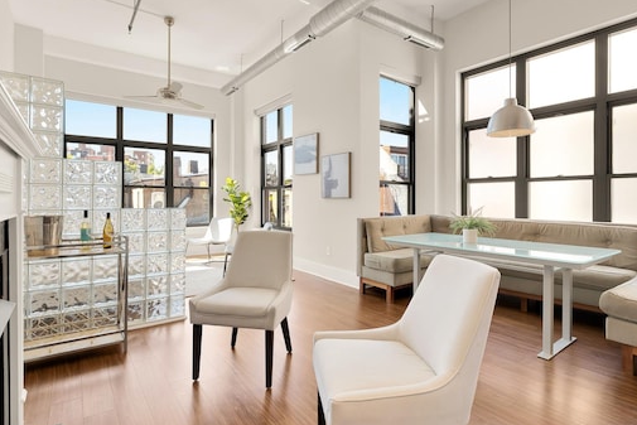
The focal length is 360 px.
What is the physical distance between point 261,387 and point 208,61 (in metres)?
6.14

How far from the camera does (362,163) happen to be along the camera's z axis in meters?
4.72

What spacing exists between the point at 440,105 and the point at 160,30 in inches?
174

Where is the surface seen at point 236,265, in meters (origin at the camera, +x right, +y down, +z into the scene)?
(-0.61, 0.39, 2.64)

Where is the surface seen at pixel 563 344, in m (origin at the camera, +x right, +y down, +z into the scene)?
(1.89, 1.02, 2.81)

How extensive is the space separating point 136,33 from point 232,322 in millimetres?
5278

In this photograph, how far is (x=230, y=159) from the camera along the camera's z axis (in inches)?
298

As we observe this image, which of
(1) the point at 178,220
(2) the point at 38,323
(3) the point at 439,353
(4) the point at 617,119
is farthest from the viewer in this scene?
(4) the point at 617,119

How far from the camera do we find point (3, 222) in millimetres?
1418

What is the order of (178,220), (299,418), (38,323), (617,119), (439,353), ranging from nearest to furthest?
(439,353) → (299,418) → (38,323) → (178,220) → (617,119)

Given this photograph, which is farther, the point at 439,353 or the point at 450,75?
the point at 450,75

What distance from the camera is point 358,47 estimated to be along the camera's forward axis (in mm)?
4661

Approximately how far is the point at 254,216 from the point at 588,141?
5561 millimetres

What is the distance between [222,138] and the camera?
7486 millimetres

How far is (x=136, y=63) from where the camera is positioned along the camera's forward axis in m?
6.30

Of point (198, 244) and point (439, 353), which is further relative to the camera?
point (198, 244)

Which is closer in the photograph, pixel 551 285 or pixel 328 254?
pixel 551 285

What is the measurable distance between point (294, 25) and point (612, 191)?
4.55m

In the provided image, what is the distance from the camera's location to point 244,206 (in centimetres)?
699

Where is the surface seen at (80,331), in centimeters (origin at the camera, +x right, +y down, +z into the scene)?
(-179, 88, 268)

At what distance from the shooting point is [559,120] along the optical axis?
4.36m

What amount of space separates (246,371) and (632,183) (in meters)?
4.30

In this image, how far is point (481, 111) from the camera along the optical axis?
511 cm
